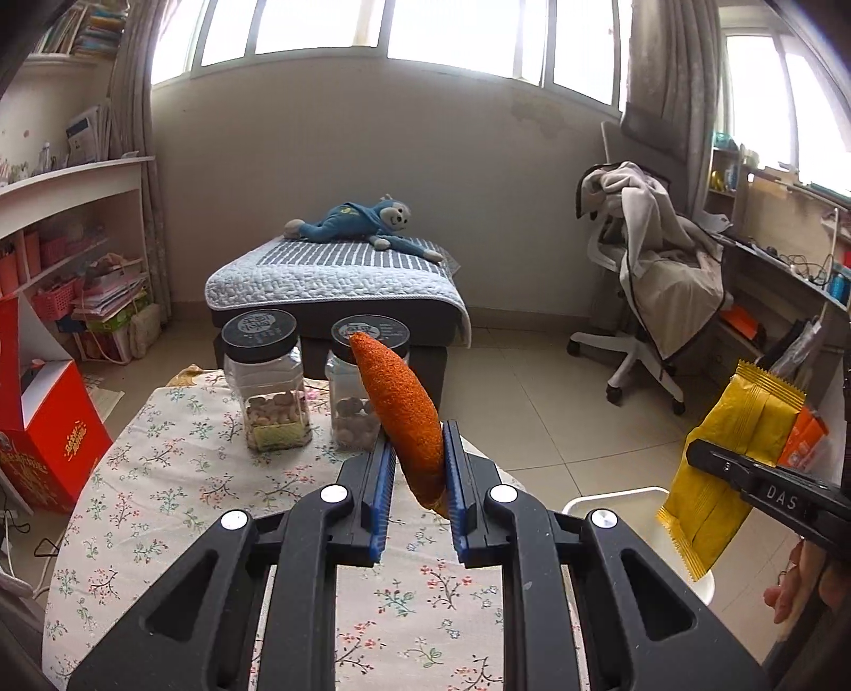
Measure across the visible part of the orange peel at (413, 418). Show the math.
Physical span ≈ 2.0 cm
Opposite edges: (384, 432), (436, 408)
Span in pixels = √((436 − 384)² + (432 − 408)²) = 57 px
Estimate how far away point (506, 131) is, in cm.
98.2
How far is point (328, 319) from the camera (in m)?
0.632
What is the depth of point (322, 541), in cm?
6.1
